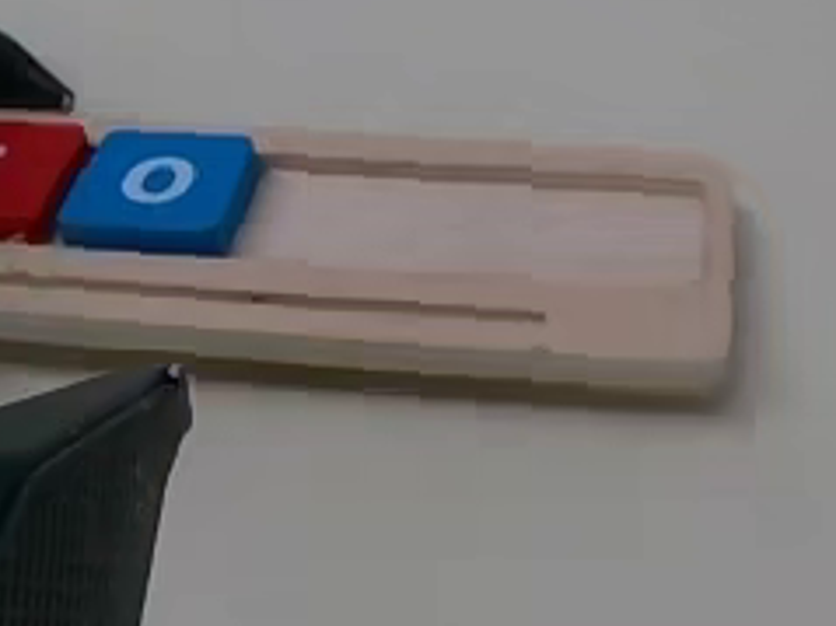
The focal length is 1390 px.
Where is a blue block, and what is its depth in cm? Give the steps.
Position in the image: (169, 194)
Edge pixels: (72, 189), (251, 196)
Apparent span = √((251 - 72)² + (196 - 189)²) = 179 px
Real span ≈ 3.4 cm
Distance = focal length × real span / apparent span = 1390 × 3.4 / 179 = 26.4 cm
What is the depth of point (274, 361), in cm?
24.5
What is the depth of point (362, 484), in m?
0.23
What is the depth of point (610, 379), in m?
0.24
